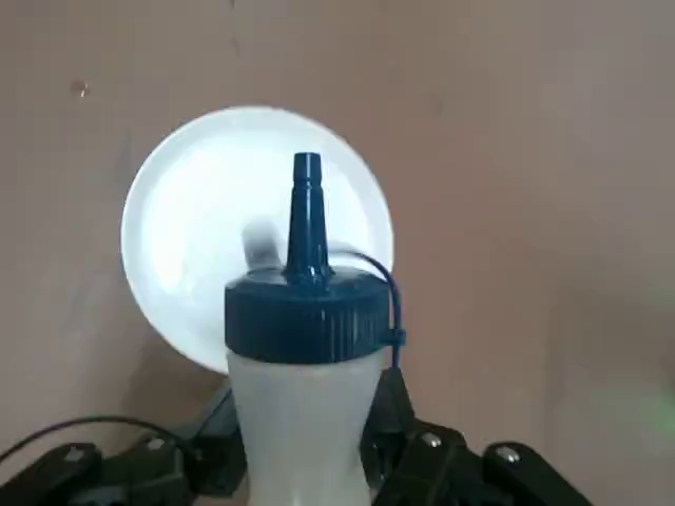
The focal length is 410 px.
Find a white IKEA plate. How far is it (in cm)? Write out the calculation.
Position in the image: (216, 181)
Opposite edges: (133, 294), (356, 153)
Apparent size = √((356 - 133)² + (294 - 153)²) = 264 px
Real size ≈ 18.0 cm
Distance from the camera = focal length × real size / apparent size = 410 × 18.0 / 264 = 28.0 cm
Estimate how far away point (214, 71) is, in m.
0.29
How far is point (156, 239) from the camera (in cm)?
26.1
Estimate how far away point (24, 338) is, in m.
0.23
